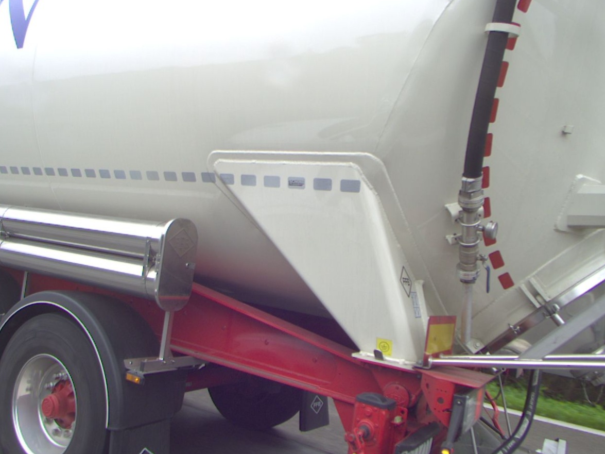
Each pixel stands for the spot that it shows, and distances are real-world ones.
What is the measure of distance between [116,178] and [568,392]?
324 cm

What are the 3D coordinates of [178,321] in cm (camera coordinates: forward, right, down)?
(250, -63, 46)

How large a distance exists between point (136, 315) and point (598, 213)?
257 centimetres

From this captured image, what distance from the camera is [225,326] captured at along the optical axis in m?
2.80

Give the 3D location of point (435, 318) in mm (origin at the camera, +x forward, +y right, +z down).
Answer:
(2287, 590, 396)

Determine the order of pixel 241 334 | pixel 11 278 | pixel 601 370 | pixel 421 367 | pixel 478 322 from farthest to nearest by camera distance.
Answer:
pixel 421 367, pixel 11 278, pixel 241 334, pixel 601 370, pixel 478 322

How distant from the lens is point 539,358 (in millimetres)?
1909

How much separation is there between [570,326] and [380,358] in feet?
5.95

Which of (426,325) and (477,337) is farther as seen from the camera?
(426,325)

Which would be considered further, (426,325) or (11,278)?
(11,278)

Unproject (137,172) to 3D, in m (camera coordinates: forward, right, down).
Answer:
(2.79, -0.92, -0.29)

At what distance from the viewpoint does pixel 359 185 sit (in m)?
2.05

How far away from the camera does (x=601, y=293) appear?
2130 millimetres

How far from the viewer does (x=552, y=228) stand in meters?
1.98

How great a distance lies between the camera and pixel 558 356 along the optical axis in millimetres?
1917

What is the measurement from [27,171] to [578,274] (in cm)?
318

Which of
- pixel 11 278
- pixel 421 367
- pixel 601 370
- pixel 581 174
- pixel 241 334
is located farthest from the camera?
pixel 421 367

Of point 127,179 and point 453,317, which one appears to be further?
point 127,179

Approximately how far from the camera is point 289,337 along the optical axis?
102 inches

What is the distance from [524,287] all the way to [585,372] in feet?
1.52

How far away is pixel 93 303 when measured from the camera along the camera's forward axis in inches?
133

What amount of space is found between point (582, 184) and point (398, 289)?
83 cm

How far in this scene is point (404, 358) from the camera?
3.79 metres
